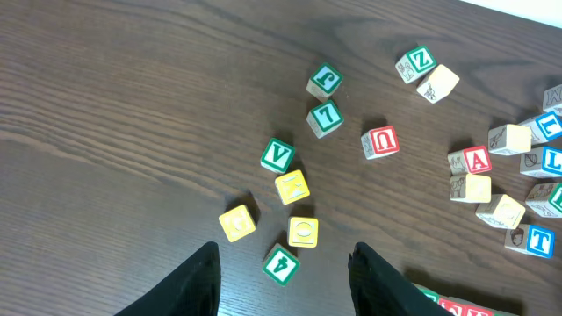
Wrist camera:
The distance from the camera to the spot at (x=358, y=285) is 0.085 m.
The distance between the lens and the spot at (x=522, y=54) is 0.390 m.
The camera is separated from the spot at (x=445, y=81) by 0.342 m.
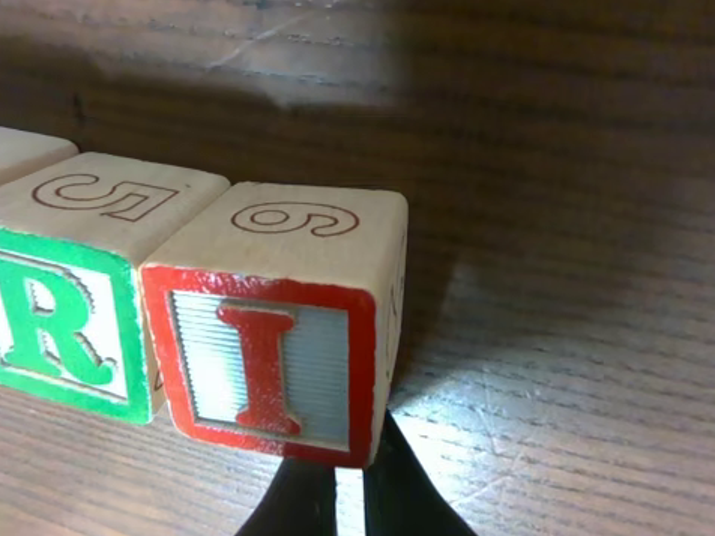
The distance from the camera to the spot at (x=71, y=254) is 0.059 m.
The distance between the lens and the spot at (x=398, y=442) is 0.076 m.
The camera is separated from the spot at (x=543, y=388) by 0.091 m.
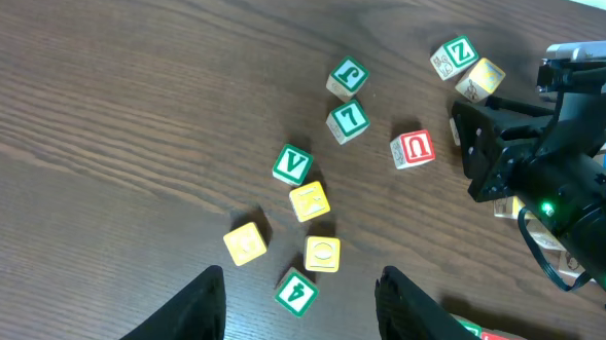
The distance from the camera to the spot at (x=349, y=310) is 0.325 m.
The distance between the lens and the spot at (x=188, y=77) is 0.351 m.
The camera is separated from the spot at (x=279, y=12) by 0.371 m.
